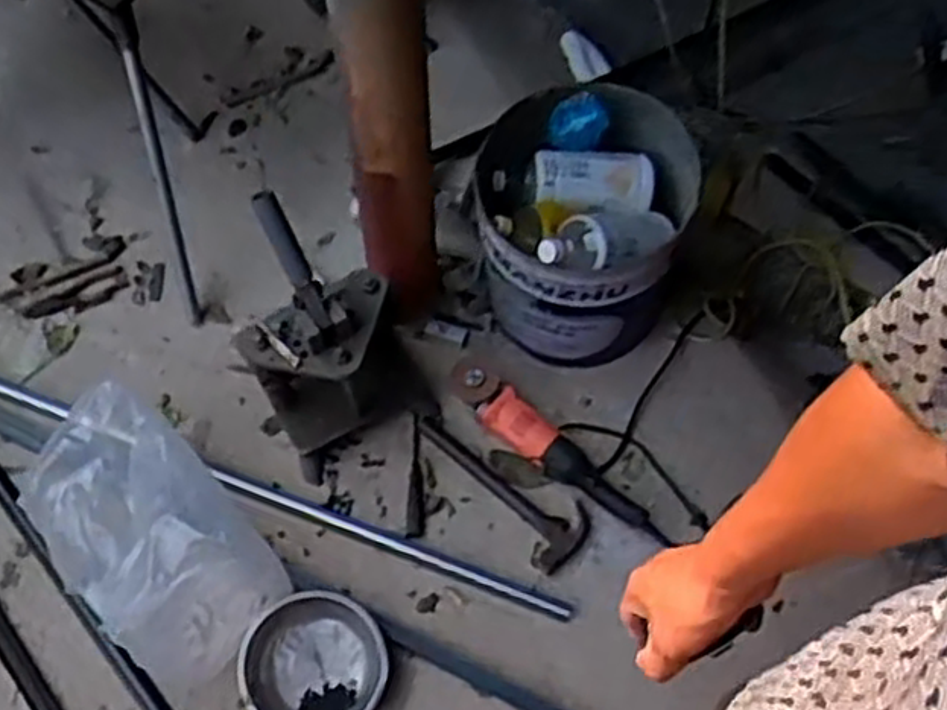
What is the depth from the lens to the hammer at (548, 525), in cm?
160.7
